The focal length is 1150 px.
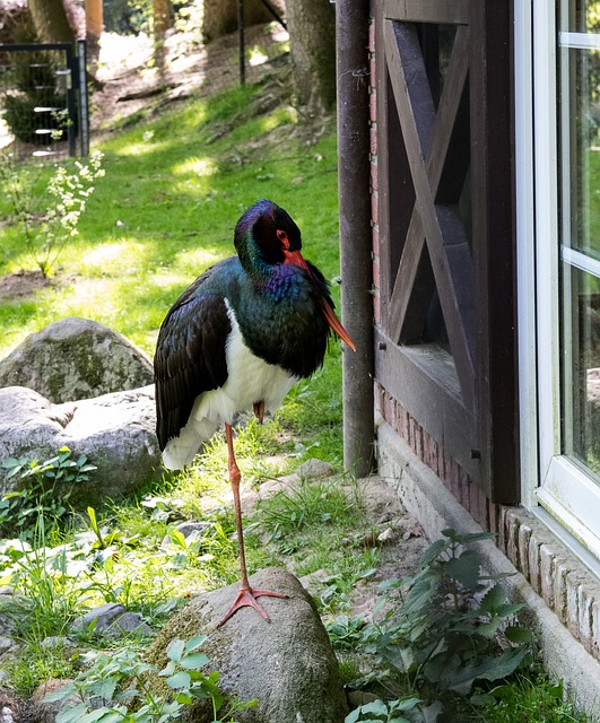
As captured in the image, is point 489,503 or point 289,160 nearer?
point 489,503

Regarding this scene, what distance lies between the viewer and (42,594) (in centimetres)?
441

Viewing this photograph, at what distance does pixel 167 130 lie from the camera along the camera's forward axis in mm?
15023

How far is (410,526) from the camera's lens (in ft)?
15.7

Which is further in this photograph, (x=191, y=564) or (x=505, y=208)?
(x=191, y=564)

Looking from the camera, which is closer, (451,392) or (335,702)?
(335,702)

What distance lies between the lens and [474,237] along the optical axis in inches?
144

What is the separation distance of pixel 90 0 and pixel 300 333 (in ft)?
64.1

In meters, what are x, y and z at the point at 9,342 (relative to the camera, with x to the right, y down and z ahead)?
(-2.08, -0.13, 8.26)

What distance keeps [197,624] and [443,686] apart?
2.72ft

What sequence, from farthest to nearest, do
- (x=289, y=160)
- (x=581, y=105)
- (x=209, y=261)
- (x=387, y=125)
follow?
(x=289, y=160)
(x=209, y=261)
(x=387, y=125)
(x=581, y=105)

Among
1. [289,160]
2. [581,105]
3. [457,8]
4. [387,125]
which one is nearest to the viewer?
[581,105]

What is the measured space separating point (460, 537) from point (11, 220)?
913 centimetres

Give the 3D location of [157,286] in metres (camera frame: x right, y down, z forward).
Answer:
(-1.14, -0.60, 9.21)

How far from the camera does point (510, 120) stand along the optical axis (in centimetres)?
338

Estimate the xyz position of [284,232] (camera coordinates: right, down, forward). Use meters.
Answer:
(-0.05, -0.42, 3.73)

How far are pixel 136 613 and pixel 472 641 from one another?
1.55 m

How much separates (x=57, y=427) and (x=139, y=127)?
10.5 m

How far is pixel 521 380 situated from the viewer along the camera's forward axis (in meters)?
3.51

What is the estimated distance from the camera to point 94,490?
571cm

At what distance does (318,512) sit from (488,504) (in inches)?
54.4

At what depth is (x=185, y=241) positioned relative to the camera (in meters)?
10.5

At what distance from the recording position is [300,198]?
10.9 m
